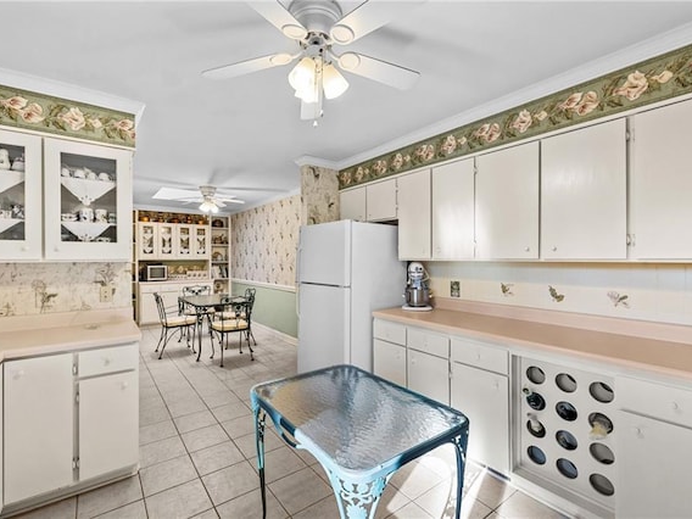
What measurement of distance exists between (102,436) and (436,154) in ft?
10.6

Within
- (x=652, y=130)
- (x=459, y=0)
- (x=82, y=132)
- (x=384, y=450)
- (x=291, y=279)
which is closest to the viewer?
(x=384, y=450)

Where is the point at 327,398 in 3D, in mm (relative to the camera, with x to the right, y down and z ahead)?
(-92, 662, 1578)

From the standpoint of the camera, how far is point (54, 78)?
2.12 metres

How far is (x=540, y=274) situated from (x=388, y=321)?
1.22 metres

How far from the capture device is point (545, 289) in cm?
253

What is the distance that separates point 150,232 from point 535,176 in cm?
703

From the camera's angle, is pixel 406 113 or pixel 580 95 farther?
pixel 406 113

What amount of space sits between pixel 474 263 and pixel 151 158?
3699 mm

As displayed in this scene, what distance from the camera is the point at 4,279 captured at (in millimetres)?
2152

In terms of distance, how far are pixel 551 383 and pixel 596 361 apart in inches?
19.9

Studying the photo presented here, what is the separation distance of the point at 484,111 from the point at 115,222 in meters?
2.90

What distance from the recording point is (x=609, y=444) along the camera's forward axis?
76.0 inches

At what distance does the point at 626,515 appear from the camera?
165 cm

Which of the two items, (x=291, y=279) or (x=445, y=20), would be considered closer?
(x=445, y=20)

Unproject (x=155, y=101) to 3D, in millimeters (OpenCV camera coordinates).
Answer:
(-1437, -1187, 2450)

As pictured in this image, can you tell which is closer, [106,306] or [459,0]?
[459,0]

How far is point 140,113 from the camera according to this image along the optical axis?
8.33 feet

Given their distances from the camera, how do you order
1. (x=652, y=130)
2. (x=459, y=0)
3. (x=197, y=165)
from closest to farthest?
(x=459, y=0), (x=652, y=130), (x=197, y=165)

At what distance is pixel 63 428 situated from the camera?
6.12 ft

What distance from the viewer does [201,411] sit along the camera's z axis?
3058 millimetres

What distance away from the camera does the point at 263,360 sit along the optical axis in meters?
4.57

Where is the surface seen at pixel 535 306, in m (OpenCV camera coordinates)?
(1.42, 0.35, 2.57)
